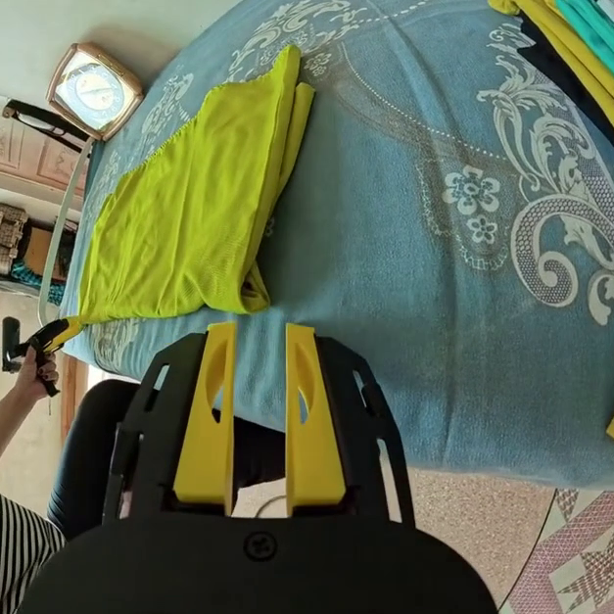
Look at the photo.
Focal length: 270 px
How far apart are the point at (183, 234) and the point at (70, 447) in real space, point to point?
(A) 26.5 inches (B) 15.3 inches (C) 46.0 inches
(B) 15.3 inches
i need the depth for the point at (183, 234)
(A) 5.6 inches (B) 15.8 inches (C) 11.2 inches (D) 7.9 inches
(C) 11.2 inches
Compare the depth of the point at (284, 289) and the point at (70, 447). Which is farther?
(A) the point at (70, 447) (B) the point at (284, 289)
(A) the point at (70, 447)
